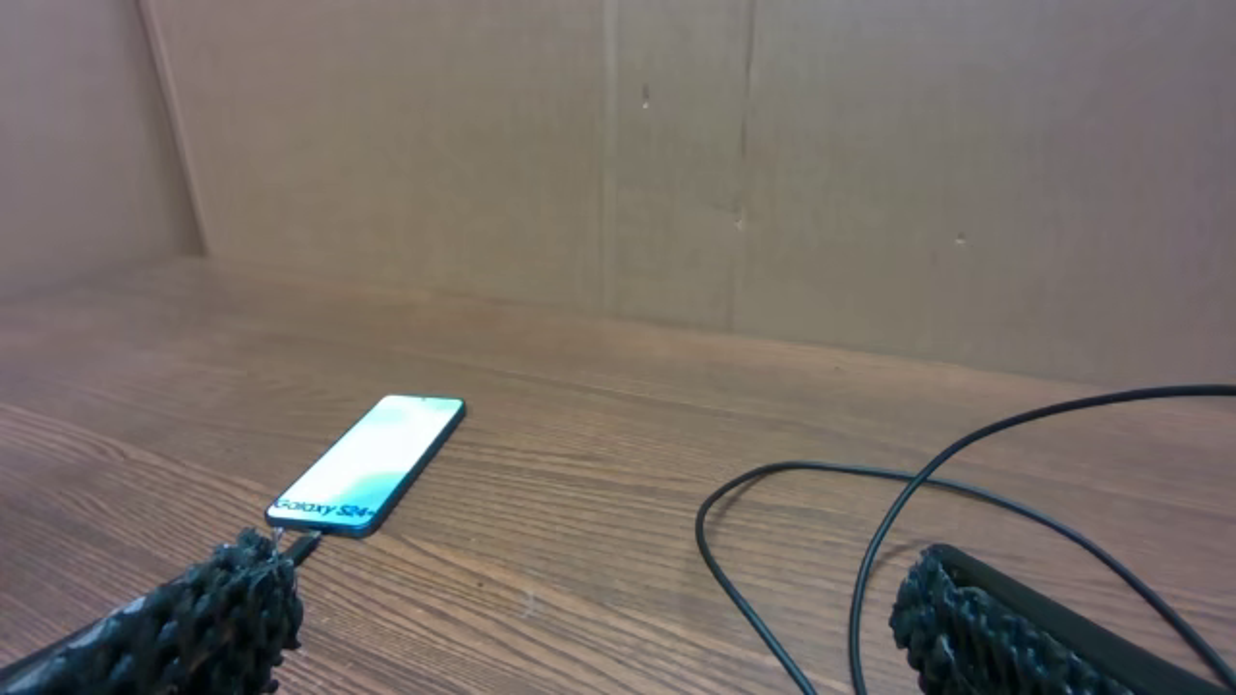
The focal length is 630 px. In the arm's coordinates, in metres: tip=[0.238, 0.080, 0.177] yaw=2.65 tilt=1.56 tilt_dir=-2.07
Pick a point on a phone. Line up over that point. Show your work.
Phone: pixel (340, 500)
Going straight down, the gripper lands: below the picture
Error right in the picture ≈ -0.177 m
Error up in the picture ≈ 0.248 m
Picture right, in the arm's axes = (cos(yaw), sin(yaw)) = (cos(2.65), sin(2.65)) = (-0.882, 0.472)
Picture up, in the arm's axes = (-sin(yaw), cos(yaw)) = (-0.472, -0.882)
Move = error right × picture right + error up × picture up = -0.177 × (-0.882, 0.472) + 0.248 × (-0.472, -0.882) = (0.039, -0.302) m
Goal = tip + move = (0.238, 0.080) + (0.039, -0.302) = (0.277, -0.222) m
Length of the move = √(0.039² + (-0.302)²) = 0.305 m
Lined up before moving (within 0.02 m)? 0.305 ≥ 0.02, so no
